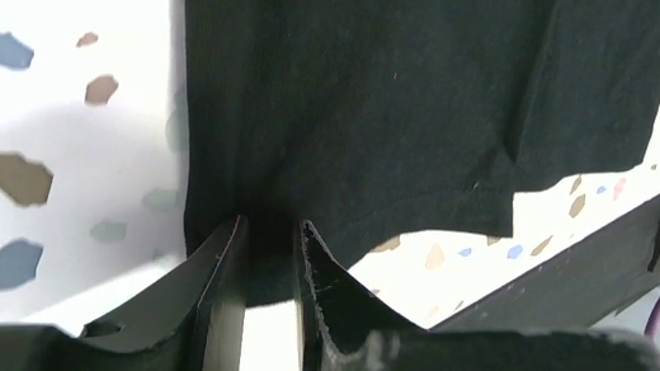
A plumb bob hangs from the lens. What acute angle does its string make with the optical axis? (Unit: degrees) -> 48 degrees.
